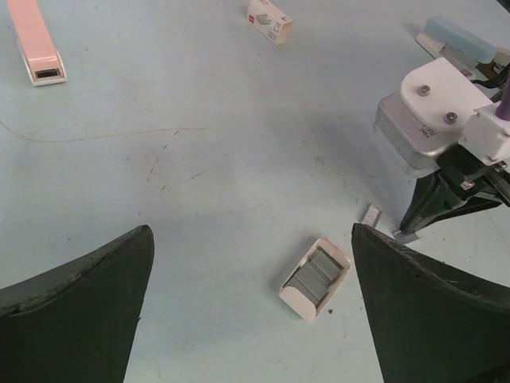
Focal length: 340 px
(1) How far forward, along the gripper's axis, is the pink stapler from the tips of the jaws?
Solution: approx. 17.5 centimeters
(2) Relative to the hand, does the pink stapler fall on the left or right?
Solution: left
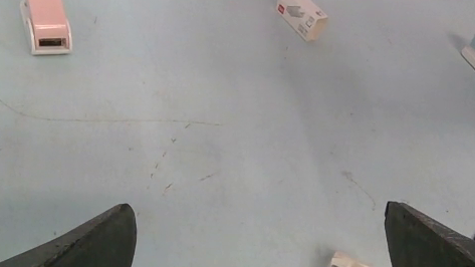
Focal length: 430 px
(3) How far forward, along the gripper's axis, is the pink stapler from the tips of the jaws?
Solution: approx. 19.7 centimeters
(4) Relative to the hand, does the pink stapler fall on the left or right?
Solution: left
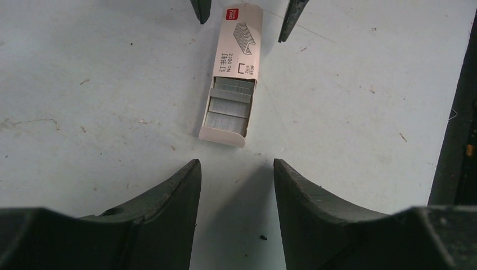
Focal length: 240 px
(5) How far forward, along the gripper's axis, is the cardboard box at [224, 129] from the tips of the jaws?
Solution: approx. 2.4 centimeters
